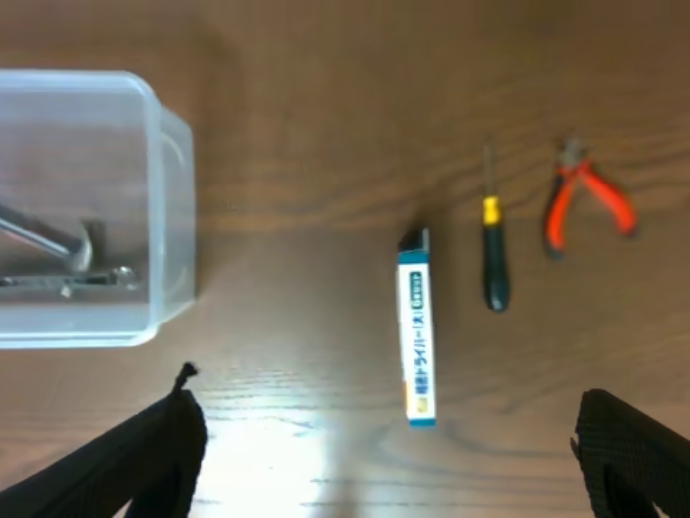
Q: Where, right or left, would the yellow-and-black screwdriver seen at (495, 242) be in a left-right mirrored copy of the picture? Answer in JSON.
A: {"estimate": "left"}
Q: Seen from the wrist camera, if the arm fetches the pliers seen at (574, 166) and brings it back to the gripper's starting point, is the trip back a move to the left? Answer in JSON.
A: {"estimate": "yes"}
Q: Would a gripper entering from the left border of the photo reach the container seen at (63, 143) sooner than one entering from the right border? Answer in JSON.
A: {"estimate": "yes"}
